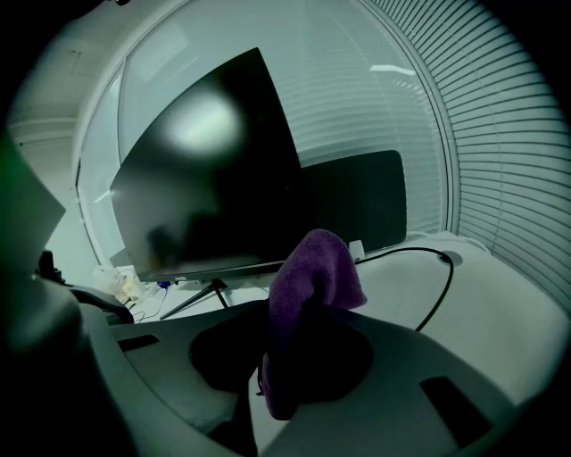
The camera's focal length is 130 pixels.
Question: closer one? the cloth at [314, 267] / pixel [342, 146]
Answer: The cloth at [314, 267].

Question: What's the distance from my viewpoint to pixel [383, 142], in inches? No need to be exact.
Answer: Roughly 10 in.

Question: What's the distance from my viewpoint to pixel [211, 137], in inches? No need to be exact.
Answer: Roughly 6 in.

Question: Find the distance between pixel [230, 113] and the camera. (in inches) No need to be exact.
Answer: Roughly 6 in.

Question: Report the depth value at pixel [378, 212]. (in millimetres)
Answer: Roughly 288 mm.

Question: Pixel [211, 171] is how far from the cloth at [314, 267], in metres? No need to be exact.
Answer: Roughly 0.20 m.

